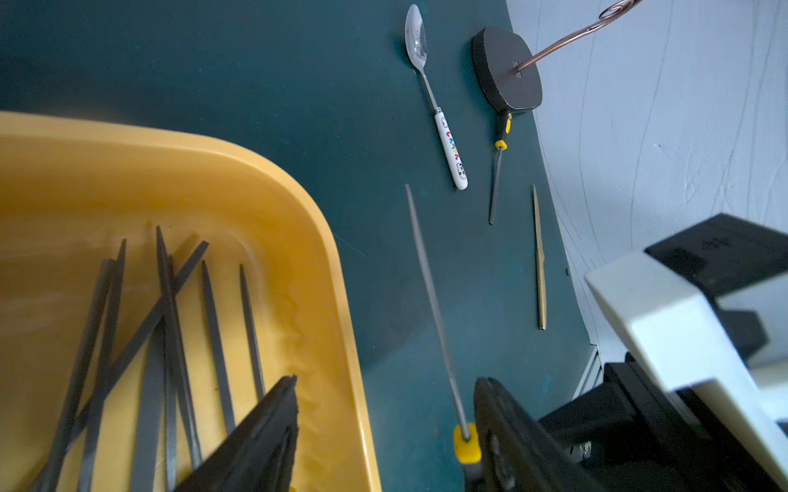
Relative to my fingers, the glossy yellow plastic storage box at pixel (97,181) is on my left.
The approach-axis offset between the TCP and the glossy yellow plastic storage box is 3 cm.
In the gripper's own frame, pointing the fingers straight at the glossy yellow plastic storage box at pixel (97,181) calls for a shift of 10 cm left and 6 cm up.
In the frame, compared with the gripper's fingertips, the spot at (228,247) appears higher.
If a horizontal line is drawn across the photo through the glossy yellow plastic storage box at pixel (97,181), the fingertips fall below it.
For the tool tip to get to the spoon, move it 2 cm right, 15 cm up and 28 cm forward.
